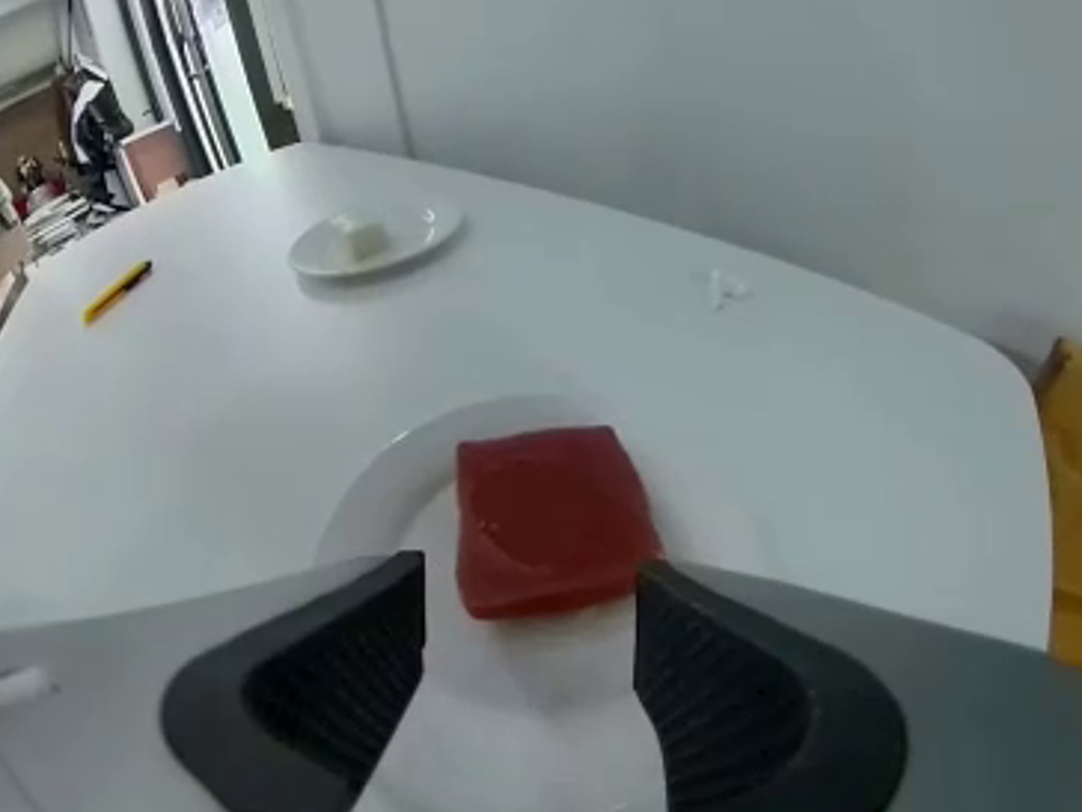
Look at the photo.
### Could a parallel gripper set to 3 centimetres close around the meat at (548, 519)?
No.

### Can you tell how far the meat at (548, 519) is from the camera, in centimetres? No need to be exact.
About 13 centimetres.

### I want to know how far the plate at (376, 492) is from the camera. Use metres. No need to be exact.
About 0.17 metres.

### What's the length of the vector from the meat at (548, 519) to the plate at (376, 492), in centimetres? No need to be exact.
About 8 centimetres.

